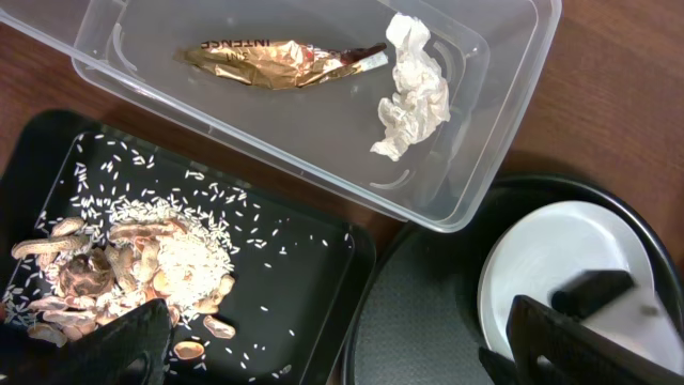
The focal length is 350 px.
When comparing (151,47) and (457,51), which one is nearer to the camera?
(151,47)

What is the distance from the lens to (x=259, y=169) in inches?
12.05

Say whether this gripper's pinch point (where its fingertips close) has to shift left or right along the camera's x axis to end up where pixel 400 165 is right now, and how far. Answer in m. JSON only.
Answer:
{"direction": "right", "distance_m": 0.054}

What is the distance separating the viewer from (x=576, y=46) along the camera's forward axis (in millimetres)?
357

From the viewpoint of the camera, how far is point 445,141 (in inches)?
12.91

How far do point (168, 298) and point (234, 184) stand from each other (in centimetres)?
11.0

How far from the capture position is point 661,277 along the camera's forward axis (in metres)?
0.355

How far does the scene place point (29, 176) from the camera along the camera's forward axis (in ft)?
0.866

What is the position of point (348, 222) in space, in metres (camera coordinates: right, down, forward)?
(0.006, 0.027, 0.314)

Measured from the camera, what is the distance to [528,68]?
0.772 ft

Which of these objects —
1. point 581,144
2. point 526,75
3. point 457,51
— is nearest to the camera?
point 526,75

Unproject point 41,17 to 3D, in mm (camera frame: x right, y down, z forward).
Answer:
(-239, -140, 273)

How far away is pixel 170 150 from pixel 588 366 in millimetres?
308

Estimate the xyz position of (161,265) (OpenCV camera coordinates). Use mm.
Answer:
(-150, 60, 285)

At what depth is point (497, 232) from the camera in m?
0.340

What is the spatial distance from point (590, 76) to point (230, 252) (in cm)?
40.1

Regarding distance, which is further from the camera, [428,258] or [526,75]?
[428,258]

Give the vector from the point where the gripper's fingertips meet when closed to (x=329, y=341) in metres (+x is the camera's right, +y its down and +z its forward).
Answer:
(-0.011, 0.099, 0.216)

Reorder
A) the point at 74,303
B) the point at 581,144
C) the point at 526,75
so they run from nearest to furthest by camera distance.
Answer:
1. the point at 526,75
2. the point at 74,303
3. the point at 581,144

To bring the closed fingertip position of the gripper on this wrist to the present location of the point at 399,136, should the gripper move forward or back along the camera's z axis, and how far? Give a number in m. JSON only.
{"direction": "forward", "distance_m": 0.195}

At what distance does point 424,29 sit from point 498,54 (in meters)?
0.081

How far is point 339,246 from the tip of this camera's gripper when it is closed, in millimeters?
221

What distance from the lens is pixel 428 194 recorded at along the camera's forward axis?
0.313 m

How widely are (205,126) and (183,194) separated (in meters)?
0.060

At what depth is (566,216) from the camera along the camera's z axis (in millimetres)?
343

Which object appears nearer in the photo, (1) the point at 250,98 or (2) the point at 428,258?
(1) the point at 250,98

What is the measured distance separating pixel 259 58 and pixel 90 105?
147 mm
